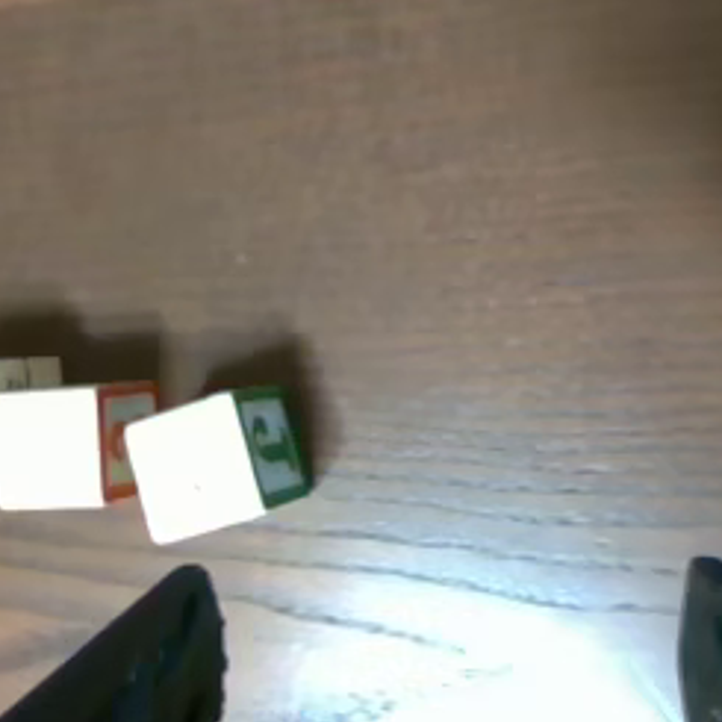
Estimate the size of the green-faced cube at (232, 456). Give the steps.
Physical size ≈ 4.0 cm
Edges: (136, 486), (294, 438)
Size in pixels = √((294 - 136)² + (486 - 438)²) = 165 px
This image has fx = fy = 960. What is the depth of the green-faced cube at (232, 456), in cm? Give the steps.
Distance = focal length × physical size / size in pixels = 960 × 4.0 / 165 = 23.3 cm
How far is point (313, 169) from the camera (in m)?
0.25
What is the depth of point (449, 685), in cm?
24.0
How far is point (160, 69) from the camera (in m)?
0.27
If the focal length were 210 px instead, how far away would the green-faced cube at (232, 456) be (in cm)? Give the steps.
Distance = focal length × physical size / size in pixels = 210 × 4.0 / 165 = 5.1 cm
